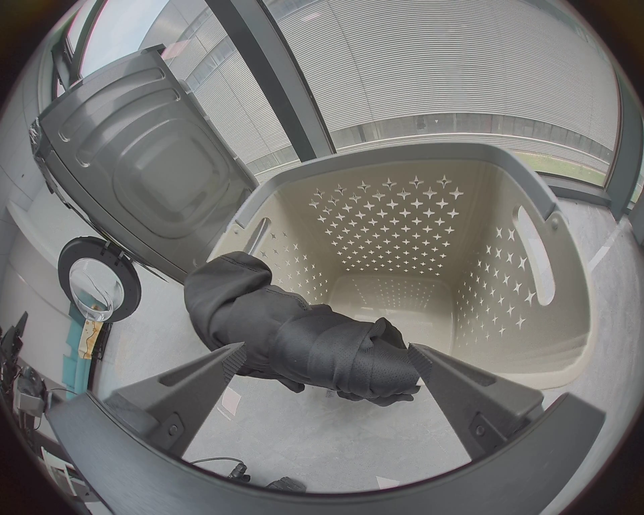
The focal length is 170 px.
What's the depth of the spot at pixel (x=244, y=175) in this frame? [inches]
19.6 in.
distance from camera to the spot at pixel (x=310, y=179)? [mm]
281 mm.
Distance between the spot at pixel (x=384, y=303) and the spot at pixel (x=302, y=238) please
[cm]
26.5 cm.
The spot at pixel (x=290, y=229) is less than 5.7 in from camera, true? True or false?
False.
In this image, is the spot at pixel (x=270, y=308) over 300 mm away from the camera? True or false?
False.
